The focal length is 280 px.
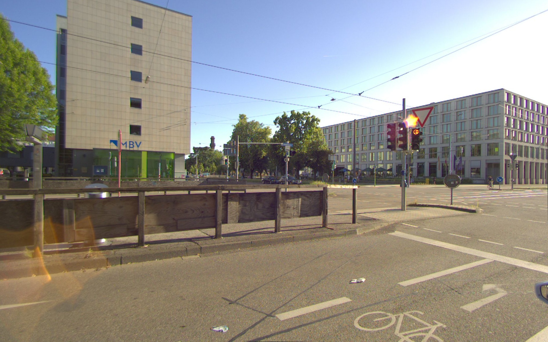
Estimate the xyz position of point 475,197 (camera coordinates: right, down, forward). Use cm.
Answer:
(1253, 150, 1761)

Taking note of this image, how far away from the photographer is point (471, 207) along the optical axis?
453 inches

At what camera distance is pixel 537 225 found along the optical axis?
334 inches

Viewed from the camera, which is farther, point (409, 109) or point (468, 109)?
point (468, 109)

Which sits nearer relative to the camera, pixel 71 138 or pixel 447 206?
pixel 447 206

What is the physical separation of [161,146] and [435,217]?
35.0m

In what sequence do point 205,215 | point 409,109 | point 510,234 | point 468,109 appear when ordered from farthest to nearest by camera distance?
point 468,109 → point 409,109 → point 510,234 → point 205,215

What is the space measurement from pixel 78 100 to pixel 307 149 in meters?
39.2

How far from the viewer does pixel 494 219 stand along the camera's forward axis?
9334mm

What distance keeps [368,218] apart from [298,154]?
53380mm

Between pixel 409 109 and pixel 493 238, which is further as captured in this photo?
pixel 409 109

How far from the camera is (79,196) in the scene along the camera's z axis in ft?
15.1

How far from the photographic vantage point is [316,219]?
27.1 feet

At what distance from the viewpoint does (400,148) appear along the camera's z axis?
11.2 meters

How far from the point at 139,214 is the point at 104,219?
534 mm

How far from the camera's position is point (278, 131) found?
235ft

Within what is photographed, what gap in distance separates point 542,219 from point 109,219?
12933 millimetres

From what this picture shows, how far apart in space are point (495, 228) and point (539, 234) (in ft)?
2.94

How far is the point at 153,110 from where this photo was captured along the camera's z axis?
36815mm

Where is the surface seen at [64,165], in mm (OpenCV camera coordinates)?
(-32723, -1133, 43464)

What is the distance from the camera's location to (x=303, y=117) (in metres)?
67.0

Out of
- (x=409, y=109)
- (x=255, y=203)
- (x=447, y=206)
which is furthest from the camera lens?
(x=447, y=206)

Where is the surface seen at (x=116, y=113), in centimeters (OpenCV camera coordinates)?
(-1966, -713, 3468)
